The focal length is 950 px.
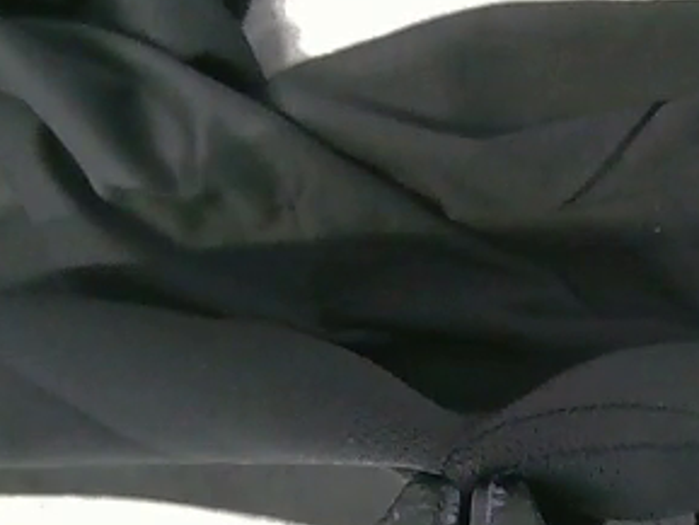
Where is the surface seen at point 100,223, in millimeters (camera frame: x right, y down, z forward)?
(-84, -12, 348)

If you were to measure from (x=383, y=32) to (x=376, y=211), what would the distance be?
0.193 ft

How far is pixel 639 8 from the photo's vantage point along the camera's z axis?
0.274m

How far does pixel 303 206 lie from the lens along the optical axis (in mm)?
318

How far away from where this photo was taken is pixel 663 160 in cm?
27.1

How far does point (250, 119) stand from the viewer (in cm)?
31.9

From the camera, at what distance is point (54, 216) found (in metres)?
0.358

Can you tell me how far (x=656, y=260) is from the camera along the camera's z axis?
0.275 meters

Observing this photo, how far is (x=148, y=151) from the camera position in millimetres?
331

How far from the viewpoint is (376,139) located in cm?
30.8

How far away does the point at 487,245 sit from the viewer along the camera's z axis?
0.967 ft

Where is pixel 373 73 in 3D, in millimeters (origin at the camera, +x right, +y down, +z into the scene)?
(9, -60, 311)

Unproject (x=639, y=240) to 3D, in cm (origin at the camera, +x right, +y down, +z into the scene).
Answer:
(8.6, -0.7, 27.7)

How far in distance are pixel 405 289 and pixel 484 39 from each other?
8.0 cm
